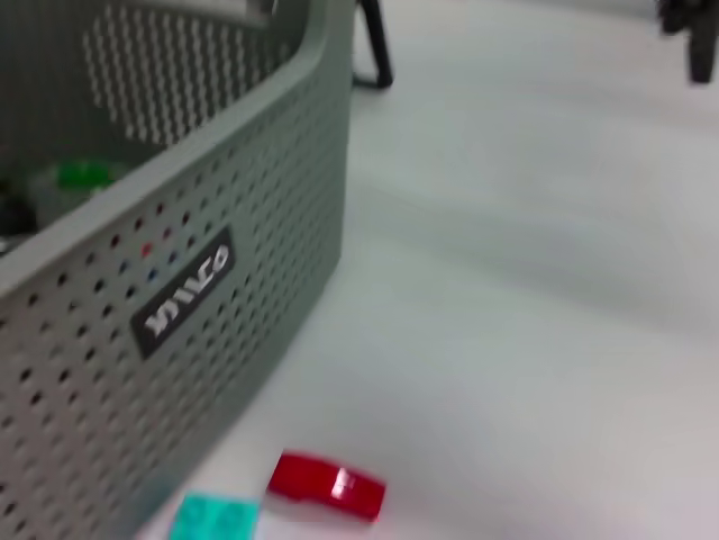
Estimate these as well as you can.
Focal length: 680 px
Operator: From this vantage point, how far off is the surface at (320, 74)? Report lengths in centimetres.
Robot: That's 29.4 centimetres.
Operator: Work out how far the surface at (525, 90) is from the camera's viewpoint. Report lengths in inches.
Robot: Depth: 24.0 inches.
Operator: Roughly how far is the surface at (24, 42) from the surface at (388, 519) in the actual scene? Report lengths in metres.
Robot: Close to 0.351 metres.
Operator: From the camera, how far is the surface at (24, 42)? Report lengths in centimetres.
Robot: Estimated at 42.0 centimetres.
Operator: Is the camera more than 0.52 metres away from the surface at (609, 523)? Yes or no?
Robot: no
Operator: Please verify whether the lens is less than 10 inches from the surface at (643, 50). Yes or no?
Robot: no
